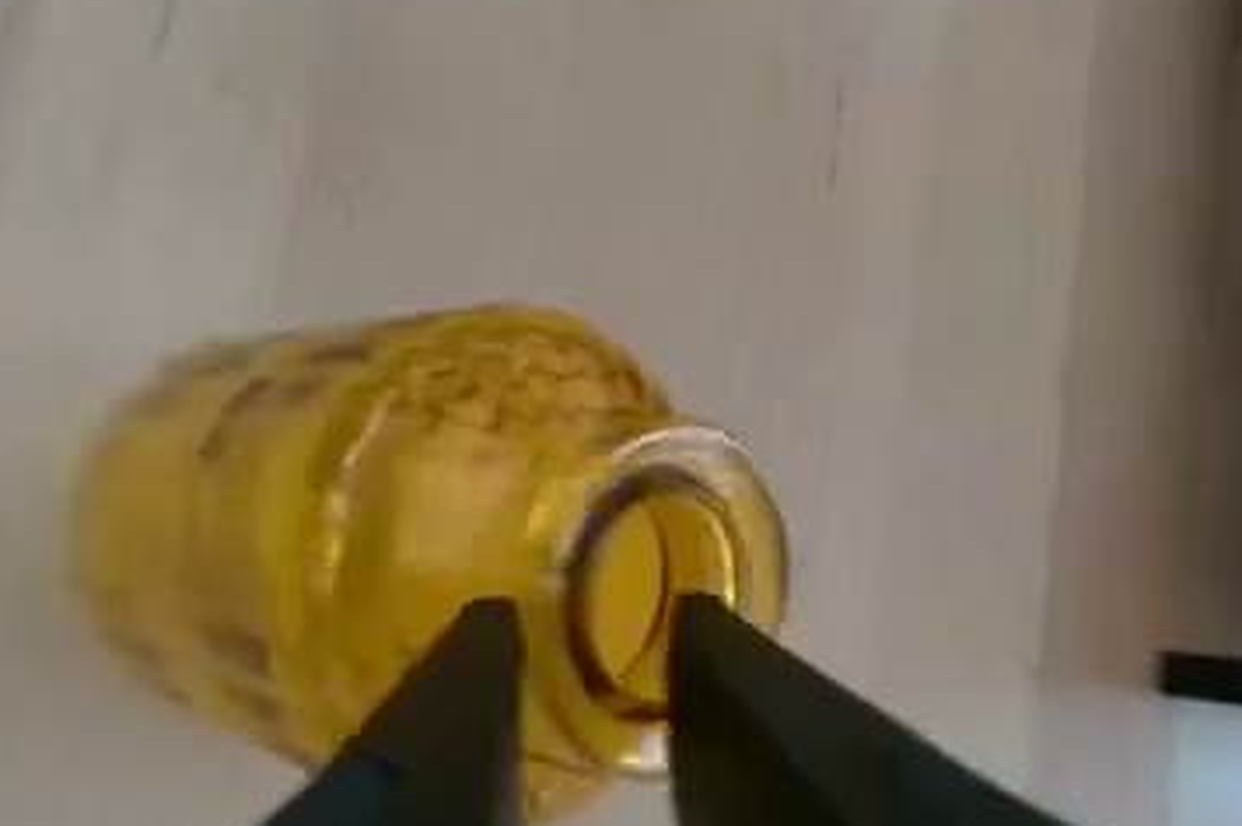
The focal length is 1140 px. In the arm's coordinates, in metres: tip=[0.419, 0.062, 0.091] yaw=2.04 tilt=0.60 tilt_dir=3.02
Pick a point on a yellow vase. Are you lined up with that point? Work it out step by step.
Yellow vase: pixel (351, 474)
Where the gripper would land if it went straight down: (589, 666)
Offset right in the image ≈ -0.019 m
Offset up in the image ≈ 0.020 m
Image right, in the arm's axes = (cos(yaw), sin(yaw)) = (cos(2.04), sin(2.04)) = (-0.452, 0.892)
Image up, in the arm's axes = (-sin(yaw), cos(yaw)) = (-0.892, -0.452)
Move = offset right × image right + offset up × image up = -0.019 × (-0.452, 0.892) + 0.020 × (-0.892, -0.452) = (-0.009, -0.026) m
Goal = tip + move = (0.419, 0.062) + (-0.009, -0.026) = (0.410, 0.036) m
Distance to move = √((-0.009)² + (-0.026)²) = 0.028 m
Lined up (within 0.02 m)? 0.028 ≥ 0.02, so no
